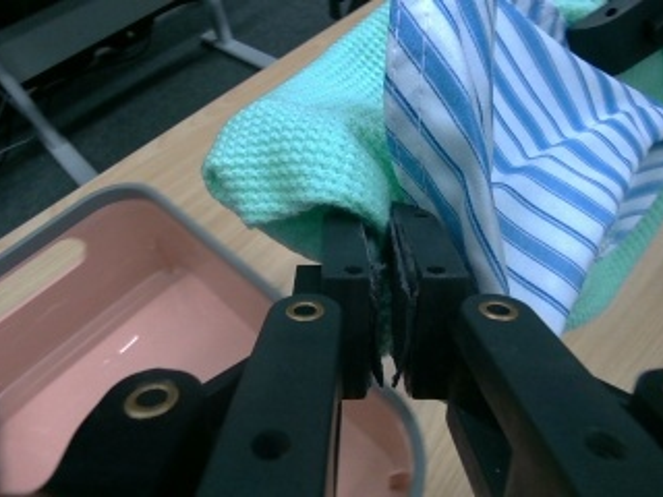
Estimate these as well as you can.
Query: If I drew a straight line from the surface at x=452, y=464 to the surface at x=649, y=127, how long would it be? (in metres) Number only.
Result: 0.204
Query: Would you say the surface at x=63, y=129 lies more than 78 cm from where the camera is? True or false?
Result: true
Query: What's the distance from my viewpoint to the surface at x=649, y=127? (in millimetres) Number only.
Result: 129
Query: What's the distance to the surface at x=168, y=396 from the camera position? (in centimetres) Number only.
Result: 6.1
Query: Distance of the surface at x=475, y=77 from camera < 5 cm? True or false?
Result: false
